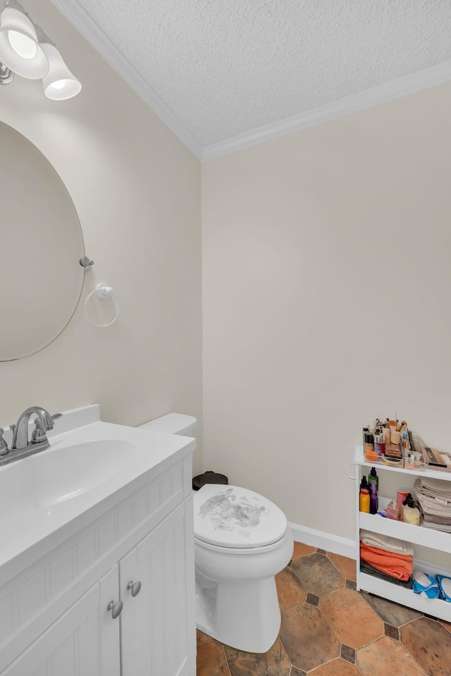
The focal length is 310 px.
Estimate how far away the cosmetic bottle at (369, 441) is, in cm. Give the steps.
Edges: (365, 432), (365, 452)
Physical size ~ 10.2 cm
Apparent size = 452 - 432 = 20 px
Distance = focal length * physical size / apparent size = 310 * 10.2 / 20 = 158.1 cm
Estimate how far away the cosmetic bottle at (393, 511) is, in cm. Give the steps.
Edges: (393, 500), (393, 519)
Physical size ~ 9.4 cm
Apparent size = 519 - 500 = 19 px
Distance = focal length * physical size / apparent size = 310 * 9.4 / 19 = 153.4 cm
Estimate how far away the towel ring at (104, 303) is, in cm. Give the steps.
Edges: (101, 283), (101, 328)
Physical size ~ 19.3 cm
Apparent size = 328 - 283 = 45 px
Distance = focal length * physical size / apparent size = 310 * 19.3 / 45 = 133.0 cm
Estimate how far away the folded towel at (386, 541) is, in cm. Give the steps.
Edges: (360, 536), (413, 551)
Physical size ~ 26.6 cm
Apparent size = sqrt((413 - 360)**2 + (551 - 536)**2) = 55 px
Distance = focal length * physical size / apparent size = 310 * 26.6 / 55 = 149.9 cm
